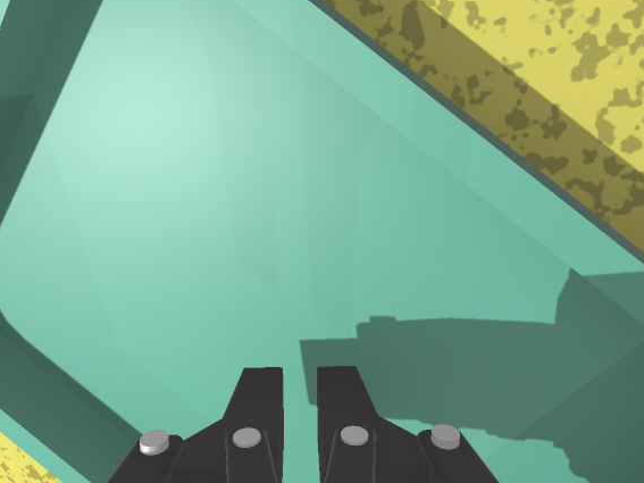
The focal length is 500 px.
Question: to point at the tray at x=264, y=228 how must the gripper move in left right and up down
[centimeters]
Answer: You'd go 0.8 cm to the left and 3.9 cm up.

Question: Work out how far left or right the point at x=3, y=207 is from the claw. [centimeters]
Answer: Approximately 7.9 cm to the left.

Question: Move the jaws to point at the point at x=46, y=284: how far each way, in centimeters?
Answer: Move the gripper 7.0 cm to the left and 1.9 cm up.

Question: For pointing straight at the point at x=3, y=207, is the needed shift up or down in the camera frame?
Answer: Needs to go up.

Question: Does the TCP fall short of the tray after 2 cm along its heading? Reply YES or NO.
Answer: NO

